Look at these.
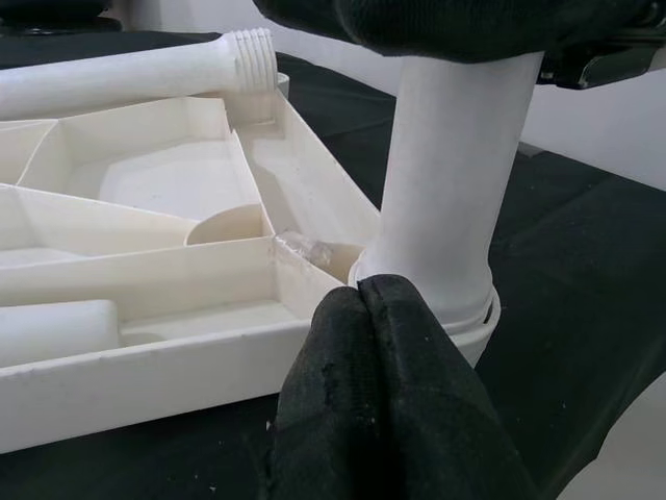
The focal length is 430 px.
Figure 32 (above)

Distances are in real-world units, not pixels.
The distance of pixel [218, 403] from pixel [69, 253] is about 134 millimetres.
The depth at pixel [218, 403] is 150 millimetres.
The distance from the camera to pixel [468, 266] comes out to 142 millimetres.
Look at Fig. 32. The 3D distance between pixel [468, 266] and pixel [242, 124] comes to 306 millimetres.
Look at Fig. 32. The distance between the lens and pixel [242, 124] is 390 millimetres.
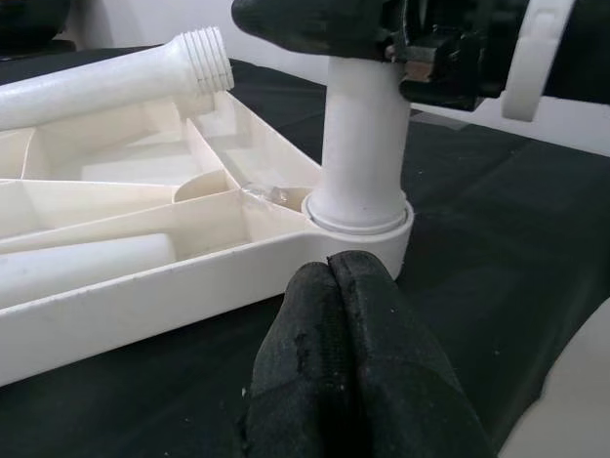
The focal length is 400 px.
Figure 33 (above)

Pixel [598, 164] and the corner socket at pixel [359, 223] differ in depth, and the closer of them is the corner socket at pixel [359, 223].
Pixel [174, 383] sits 178 millimetres from the camera.
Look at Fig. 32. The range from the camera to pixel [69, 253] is 222 millimetres.
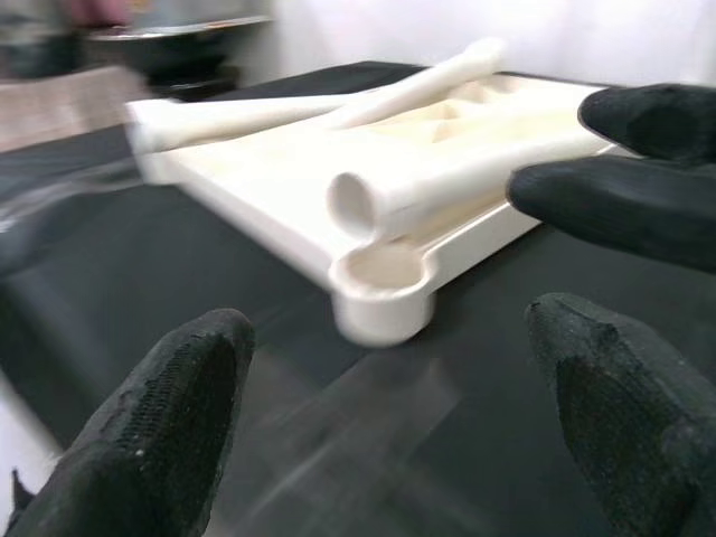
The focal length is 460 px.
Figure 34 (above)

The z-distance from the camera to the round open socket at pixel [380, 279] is 257 millimetres.
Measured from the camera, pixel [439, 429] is 201 millimetres away.
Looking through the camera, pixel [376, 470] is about 186 millimetres away.
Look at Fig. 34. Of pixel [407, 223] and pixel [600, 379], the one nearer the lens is pixel [600, 379].
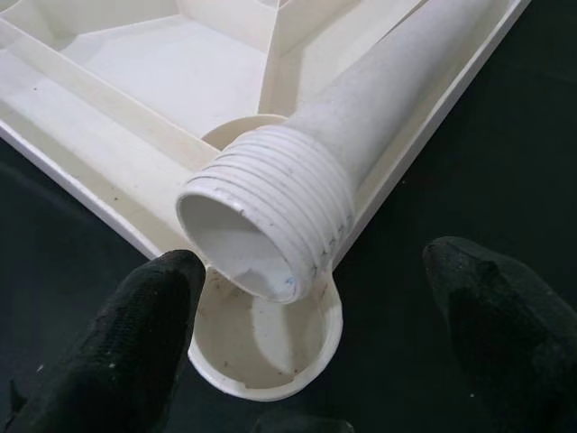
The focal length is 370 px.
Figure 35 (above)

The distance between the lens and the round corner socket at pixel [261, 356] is 149 millimetres.
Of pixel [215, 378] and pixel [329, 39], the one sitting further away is pixel [329, 39].
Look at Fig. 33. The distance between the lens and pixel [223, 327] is 202 millimetres.
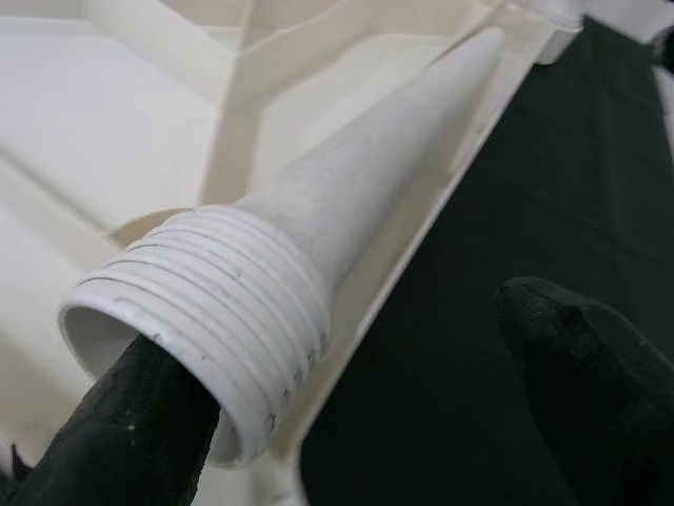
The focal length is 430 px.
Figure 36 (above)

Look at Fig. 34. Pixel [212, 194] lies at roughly 411 millimetres from the camera.
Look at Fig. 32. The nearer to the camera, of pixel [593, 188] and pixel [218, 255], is pixel [218, 255].
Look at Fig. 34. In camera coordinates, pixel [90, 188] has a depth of 470 millimetres.
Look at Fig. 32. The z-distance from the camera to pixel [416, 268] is 141 millimetres.
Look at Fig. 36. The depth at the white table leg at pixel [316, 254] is 87 millimetres.
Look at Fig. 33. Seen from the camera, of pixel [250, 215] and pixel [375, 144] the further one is pixel [250, 215].
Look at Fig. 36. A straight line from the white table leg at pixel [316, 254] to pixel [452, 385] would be 125 millimetres long.
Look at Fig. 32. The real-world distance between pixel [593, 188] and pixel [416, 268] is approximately 283 millimetres.
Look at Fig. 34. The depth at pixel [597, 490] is 73 millimetres.
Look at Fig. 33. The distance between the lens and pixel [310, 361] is 62 millimetres.
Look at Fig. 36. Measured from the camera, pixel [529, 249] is 251 millimetres away.
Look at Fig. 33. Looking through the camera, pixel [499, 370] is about 188 millimetres away.
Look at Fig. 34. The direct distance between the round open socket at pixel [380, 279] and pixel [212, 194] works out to 225 millimetres.
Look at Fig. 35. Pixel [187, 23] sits 276 millimetres from the camera.
